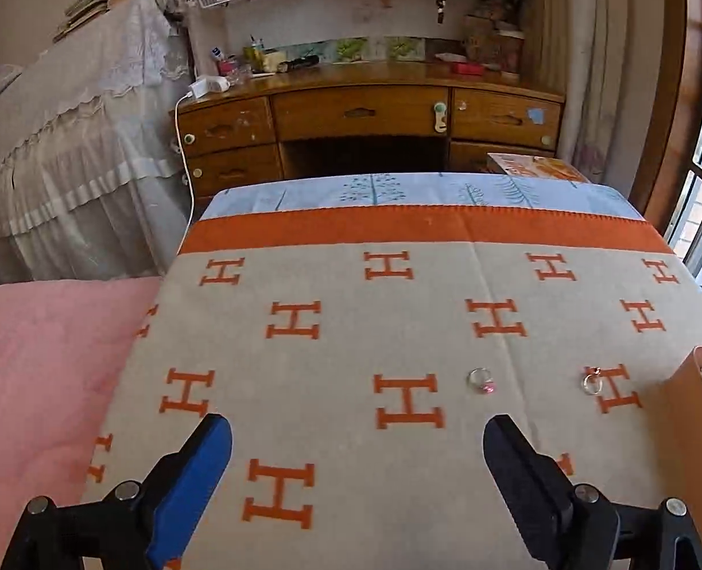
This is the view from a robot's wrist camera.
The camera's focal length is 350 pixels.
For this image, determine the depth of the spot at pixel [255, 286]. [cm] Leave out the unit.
33.8

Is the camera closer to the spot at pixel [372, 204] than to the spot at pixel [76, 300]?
yes

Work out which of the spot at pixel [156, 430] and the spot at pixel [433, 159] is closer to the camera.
spot at pixel [156, 430]

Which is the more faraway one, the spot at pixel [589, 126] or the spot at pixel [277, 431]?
spot at pixel [589, 126]

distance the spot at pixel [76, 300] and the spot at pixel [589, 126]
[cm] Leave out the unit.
136.6

